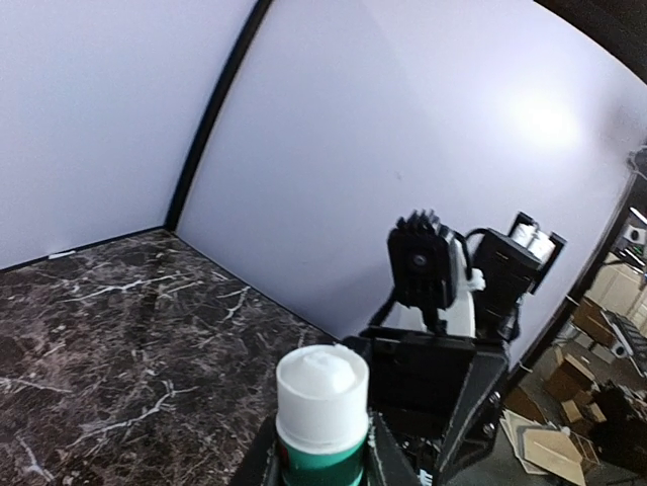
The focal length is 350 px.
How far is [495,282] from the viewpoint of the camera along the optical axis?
0.24 m

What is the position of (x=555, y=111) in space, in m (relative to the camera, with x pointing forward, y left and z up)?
(0.602, -0.531, 0.293)

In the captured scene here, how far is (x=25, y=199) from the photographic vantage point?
46.4 cm

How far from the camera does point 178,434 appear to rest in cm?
7.5

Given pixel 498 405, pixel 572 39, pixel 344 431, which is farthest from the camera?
pixel 572 39

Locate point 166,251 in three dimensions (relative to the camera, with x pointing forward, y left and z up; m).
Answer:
(0.787, 0.359, -0.017)

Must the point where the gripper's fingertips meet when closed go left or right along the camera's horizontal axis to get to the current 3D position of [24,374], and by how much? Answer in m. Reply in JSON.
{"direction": "left", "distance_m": 0.393}

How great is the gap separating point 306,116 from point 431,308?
2.249 ft

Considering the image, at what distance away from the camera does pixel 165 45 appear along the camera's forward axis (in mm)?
586

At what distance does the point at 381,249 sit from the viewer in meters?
0.79

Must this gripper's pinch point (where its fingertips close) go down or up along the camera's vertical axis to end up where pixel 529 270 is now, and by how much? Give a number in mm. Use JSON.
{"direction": "up", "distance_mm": 34}

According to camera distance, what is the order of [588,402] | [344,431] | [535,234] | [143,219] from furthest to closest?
[588,402], [143,219], [535,234], [344,431]

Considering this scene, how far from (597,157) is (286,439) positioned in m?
0.86

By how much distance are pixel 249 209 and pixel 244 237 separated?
0.251 feet

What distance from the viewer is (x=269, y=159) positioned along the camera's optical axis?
2.743 ft

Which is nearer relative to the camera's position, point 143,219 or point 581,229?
point 581,229

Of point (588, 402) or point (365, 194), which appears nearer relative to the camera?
point (365, 194)

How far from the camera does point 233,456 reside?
15.84 inches

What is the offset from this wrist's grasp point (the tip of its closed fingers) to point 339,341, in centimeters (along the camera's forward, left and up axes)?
(71.5, -5.5, -17.7)

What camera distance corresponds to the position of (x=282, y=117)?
806 millimetres

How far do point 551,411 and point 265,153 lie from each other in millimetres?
3386

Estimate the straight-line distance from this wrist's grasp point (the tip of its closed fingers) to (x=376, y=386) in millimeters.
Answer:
136

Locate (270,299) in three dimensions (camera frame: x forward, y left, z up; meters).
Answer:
(0.829, 0.108, -0.132)

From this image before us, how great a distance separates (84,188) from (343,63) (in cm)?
63.3

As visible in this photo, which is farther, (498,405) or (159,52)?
(159,52)

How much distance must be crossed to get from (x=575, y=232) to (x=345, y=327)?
60.9 cm

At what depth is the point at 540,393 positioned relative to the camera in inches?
107.90
